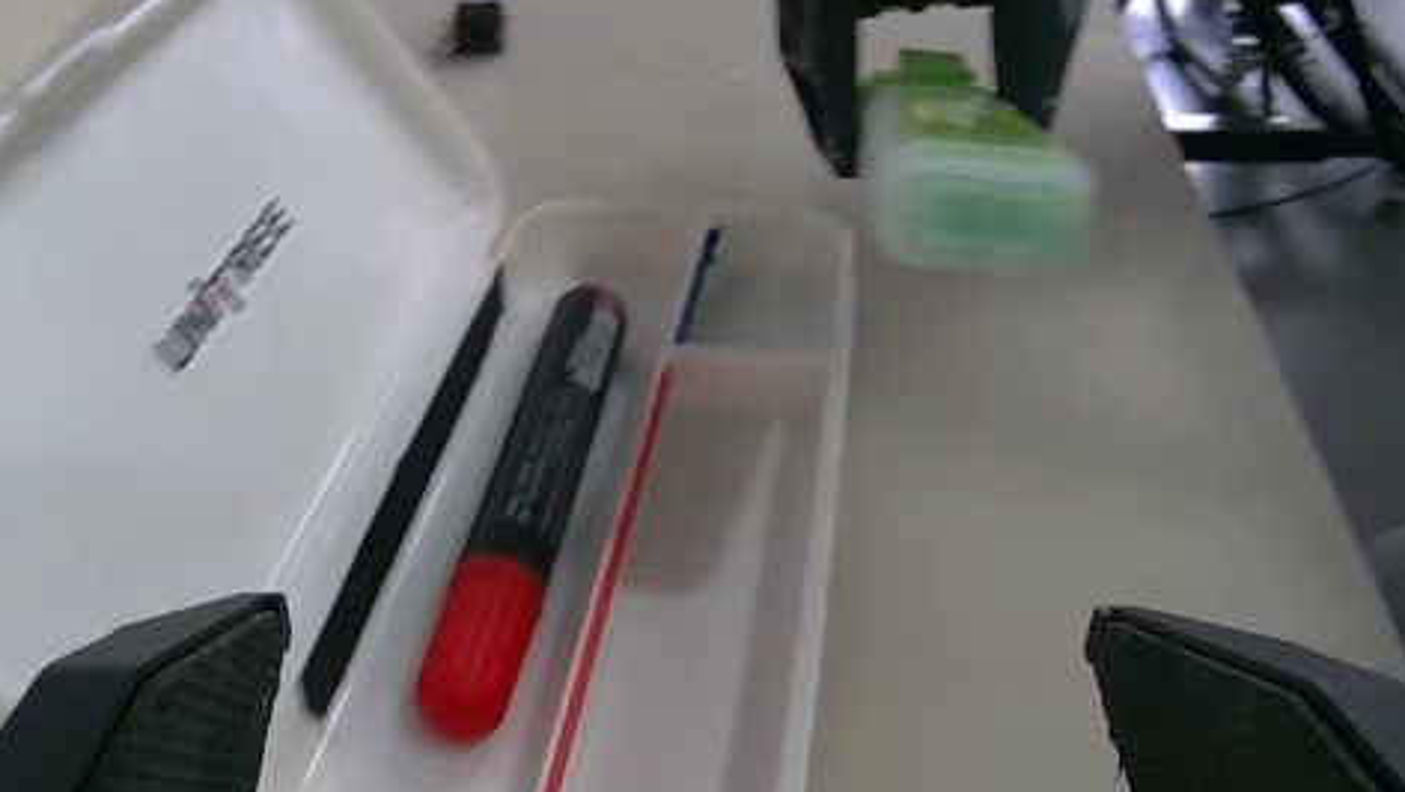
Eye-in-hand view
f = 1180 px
**Let me know whether the red marker exceeds 4.2cm in width. Return a boolean.**
false

